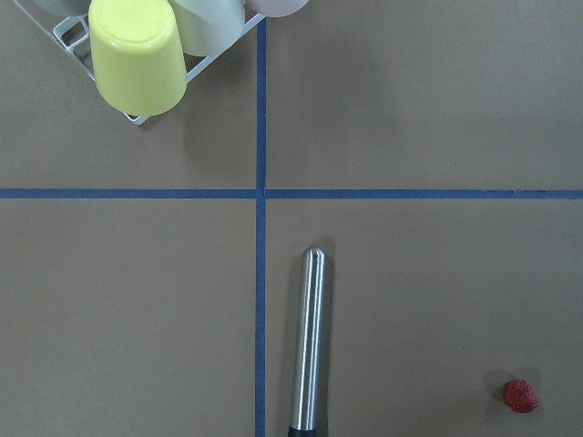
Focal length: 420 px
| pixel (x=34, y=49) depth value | 443 millimeters |
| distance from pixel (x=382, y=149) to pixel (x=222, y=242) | 192 millimeters |
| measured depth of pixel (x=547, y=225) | 442 millimeters |
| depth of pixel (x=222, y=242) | 433 millimeters |
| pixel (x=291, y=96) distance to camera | 446 millimeters |
